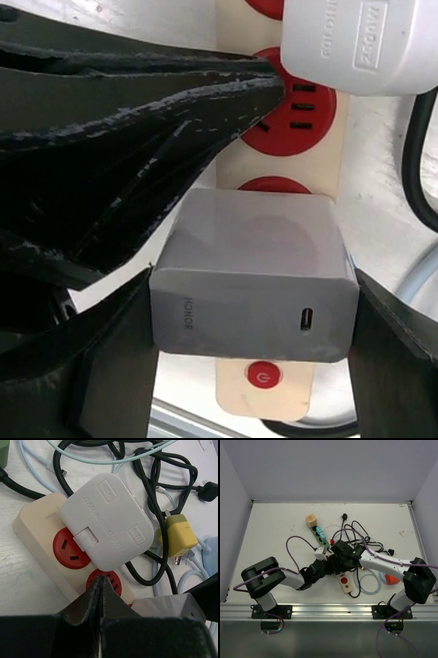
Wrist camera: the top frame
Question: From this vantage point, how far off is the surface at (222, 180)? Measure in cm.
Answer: 17.2

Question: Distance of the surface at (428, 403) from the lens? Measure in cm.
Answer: 7.5

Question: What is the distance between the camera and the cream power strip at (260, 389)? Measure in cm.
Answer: 20.4

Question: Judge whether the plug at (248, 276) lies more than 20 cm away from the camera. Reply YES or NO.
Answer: NO.

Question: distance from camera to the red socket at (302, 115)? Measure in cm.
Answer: 15.4

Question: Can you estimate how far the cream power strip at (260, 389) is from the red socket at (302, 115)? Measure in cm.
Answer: 12.0

